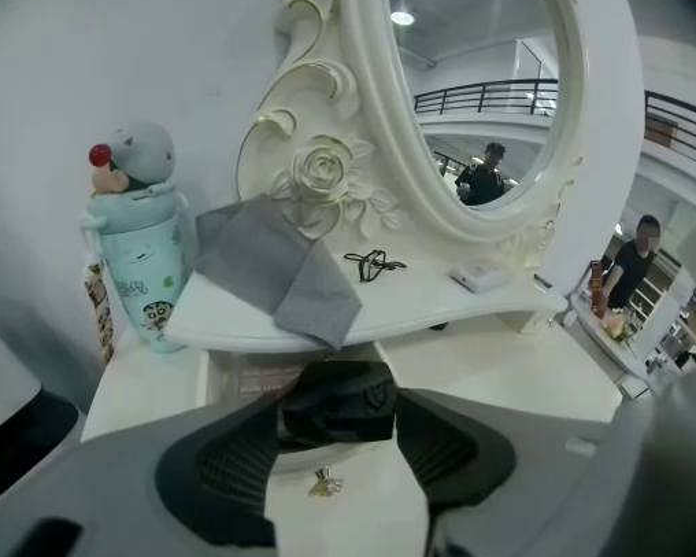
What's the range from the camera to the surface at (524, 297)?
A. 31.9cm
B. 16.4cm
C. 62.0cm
A
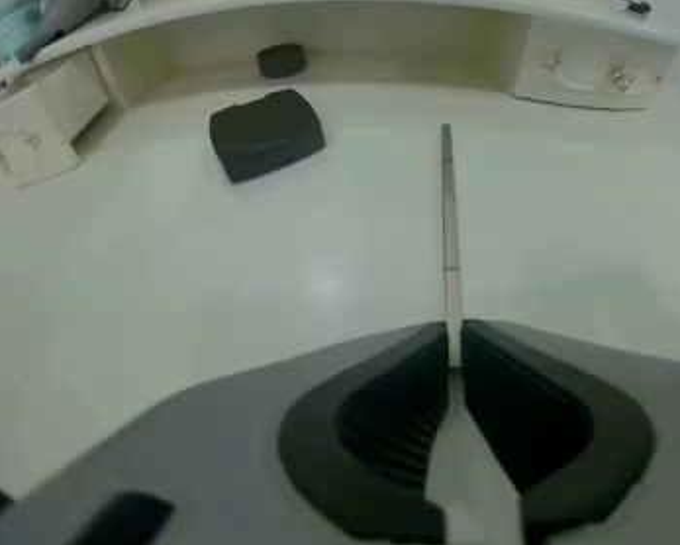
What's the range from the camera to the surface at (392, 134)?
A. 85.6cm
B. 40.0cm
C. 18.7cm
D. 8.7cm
C
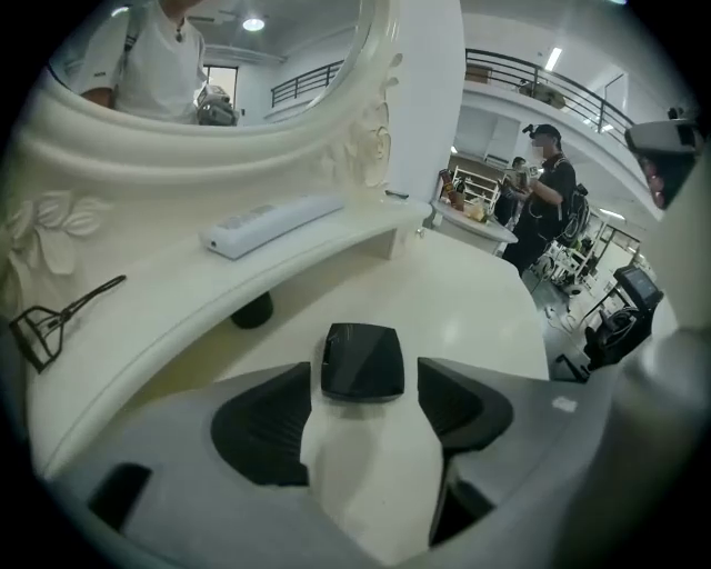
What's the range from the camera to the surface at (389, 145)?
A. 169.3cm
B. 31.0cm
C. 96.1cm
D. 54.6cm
B
